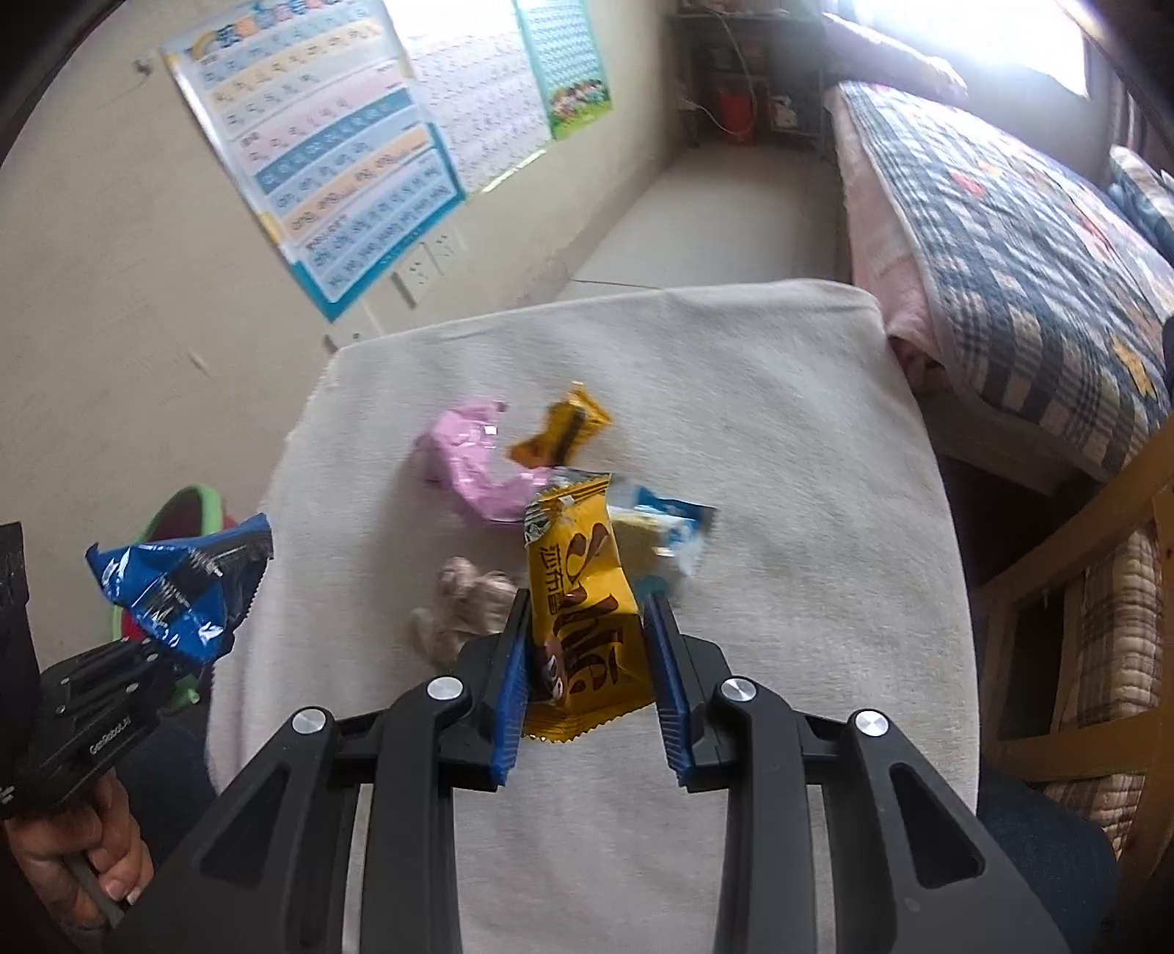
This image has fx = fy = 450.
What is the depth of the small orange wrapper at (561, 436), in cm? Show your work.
Actual size ~ 2.6 cm
Edges: (545, 420), (577, 452)
Apparent size = sqrt((577 - 545)**2 + (452 - 420)**2) = 45 px
Depth = focal length * actual size / apparent size = 450 * 2.6 / 45 = 26.0 cm
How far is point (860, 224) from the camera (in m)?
0.449
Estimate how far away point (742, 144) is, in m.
1.546
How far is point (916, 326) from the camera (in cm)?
25.2
